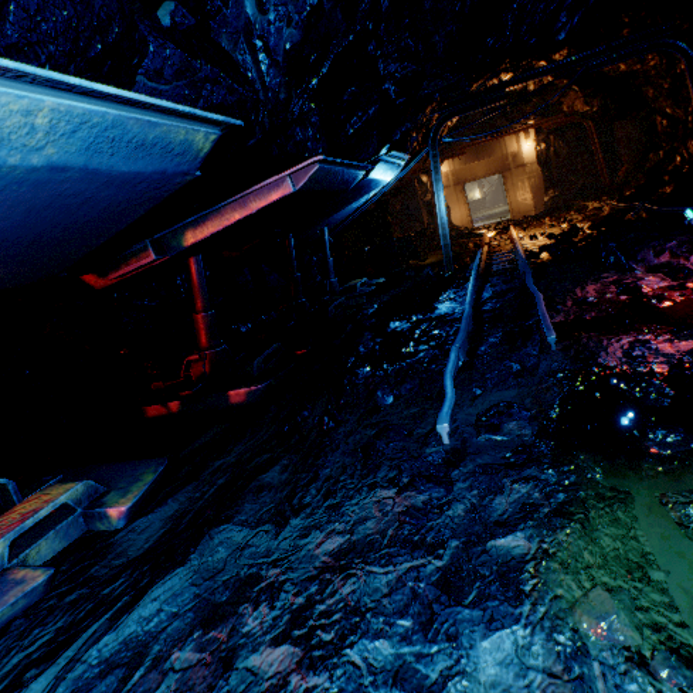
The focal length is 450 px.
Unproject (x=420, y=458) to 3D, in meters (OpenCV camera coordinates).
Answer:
(0.46, 0.69, 2.92)

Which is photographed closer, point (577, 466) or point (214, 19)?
point (577, 466)

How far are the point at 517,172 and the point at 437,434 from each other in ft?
67.2

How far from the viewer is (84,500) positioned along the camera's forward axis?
124 inches

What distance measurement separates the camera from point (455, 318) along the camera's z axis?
6016 mm

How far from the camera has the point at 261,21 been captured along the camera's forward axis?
278 cm

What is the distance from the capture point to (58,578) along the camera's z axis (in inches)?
105

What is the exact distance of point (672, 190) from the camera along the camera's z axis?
9.24 meters

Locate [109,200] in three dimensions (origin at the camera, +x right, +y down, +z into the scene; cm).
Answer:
(-129, -81, 242)

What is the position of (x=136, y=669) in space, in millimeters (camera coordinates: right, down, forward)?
(-853, 1302, 1976)

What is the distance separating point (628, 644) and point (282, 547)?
1.54 metres

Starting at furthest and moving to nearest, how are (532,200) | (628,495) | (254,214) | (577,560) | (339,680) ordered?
(532,200), (254,214), (628,495), (577,560), (339,680)

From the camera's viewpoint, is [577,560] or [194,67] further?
[194,67]

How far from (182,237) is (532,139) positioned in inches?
778

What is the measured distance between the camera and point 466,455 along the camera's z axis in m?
2.87

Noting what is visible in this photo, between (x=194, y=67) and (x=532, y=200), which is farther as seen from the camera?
(x=532, y=200)

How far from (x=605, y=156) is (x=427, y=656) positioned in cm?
2130

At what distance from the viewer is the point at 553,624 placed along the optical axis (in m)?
1.69

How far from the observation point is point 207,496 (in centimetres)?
320

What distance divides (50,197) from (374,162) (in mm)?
4866

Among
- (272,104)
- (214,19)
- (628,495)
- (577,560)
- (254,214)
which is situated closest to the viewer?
(577,560)

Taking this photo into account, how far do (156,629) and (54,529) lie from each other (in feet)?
4.18

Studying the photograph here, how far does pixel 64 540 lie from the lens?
3003 mm
